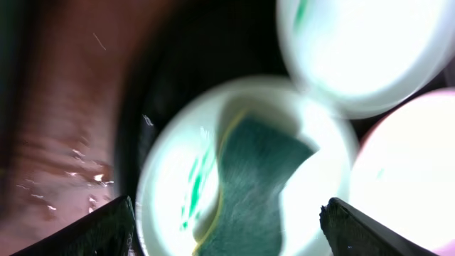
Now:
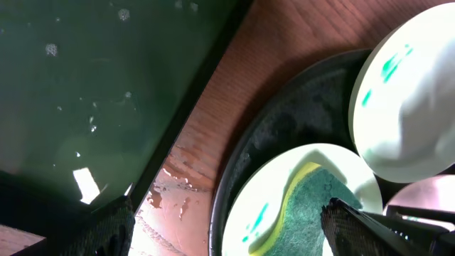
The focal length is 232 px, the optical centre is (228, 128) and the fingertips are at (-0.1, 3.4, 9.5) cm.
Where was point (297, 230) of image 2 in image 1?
[238, 201]
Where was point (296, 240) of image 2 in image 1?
[240, 213]
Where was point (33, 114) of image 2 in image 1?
out of view
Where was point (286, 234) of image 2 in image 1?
[227, 209]
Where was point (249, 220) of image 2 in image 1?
[183, 201]
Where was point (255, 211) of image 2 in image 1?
[186, 187]
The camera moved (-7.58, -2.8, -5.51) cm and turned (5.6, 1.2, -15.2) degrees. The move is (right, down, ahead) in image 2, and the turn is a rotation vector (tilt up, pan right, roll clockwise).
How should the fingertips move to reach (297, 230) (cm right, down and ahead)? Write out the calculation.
Same point in image 1: (238, 201)
Lens distortion: small
Corrected for the turn = (238, 201) rotated by (-5.6, -1.2, 15.2) degrees = (210, 226)
Parallax in x = 210 - 297 = -87 px
Pixels from centre = 210 - 228 = -18 px
Depth = (focal length · move right - pixels from centre · move ahead) / parallax = (232 · (-7.58) - (-18) · (-5.51)) / (-87) = (-1758.56 - 99.18) / (-87) = -1857.74 / (-87) = 21.4 cm
Right of the camera = (x - centre x) · depth / focal length = (297 - 228) · 21.4 / 232 = 6.4 cm
Down from the camera = (y - centre y) · depth / focal length = (230 - 128) · 21.4 / 232 = 9.4 cm
Offset = (right, down, depth) - fingertips = (6.4, 9.4, 21.4) - (-0.1, 3.4, 9.5) = (6.5, 6.0, 11.9) cm
Would closing now pinch that exact spot? no
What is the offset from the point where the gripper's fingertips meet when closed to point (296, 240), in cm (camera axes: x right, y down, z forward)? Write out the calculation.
Same point in image 1: (240, 213)
Lens distortion: small
Corrected for the turn = (240, 213) rotated by (-5.6, -1.2, 15.2) degrees = (209, 239)
Parallax in x = 209 - 296 = -87 px
Pixels from centre = 209 - 228 = -19 px
Depth = (focal length · move right - pixels from centre · move ahead) / parallax = (232 · (-7.58) - (-19) · (-5.51)) / (-87) = (-1758.56 - 104.69) / (-87) = -1863.25 / (-87) = 21.4 cm
Right of the camera = (x - centre x) · depth / focal length = (296 - 228) · 21.4 / 232 = 6.3 cm
Down from the camera = (y - centre y) · depth / focal length = (240 - 128) · 21.4 / 232 = 10.3 cm
Offset = (right, down, depth) - fingertips = (6.3, 10.3, 21.4) - (-0.1, 3.4, 9.5) = (6.4, 6.9, 11.9) cm
Would closing now pinch that exact spot? no
